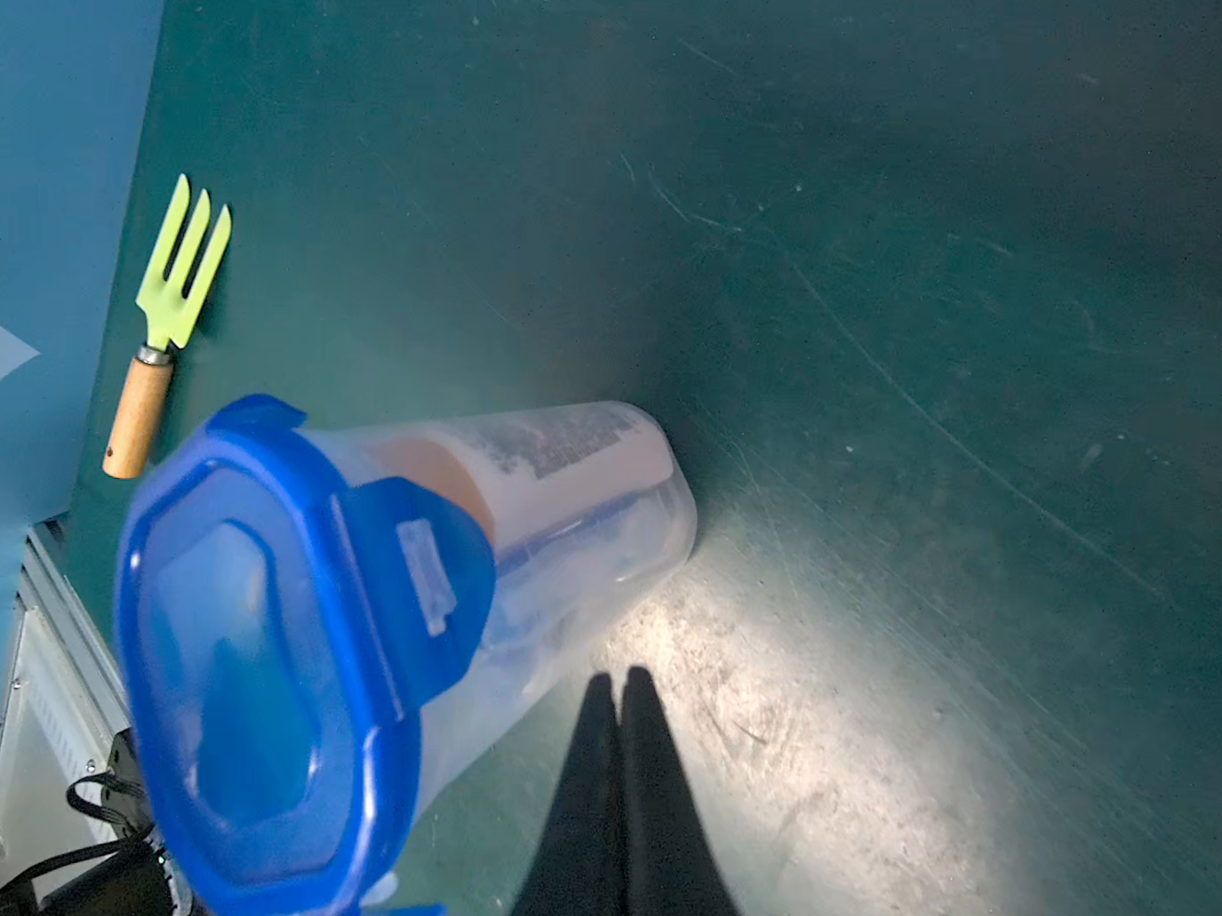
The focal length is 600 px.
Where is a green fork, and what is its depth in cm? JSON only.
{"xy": [170, 305], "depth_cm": 40.1}
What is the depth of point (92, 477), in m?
0.486
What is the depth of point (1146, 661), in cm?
15.8
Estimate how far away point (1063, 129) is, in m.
0.165
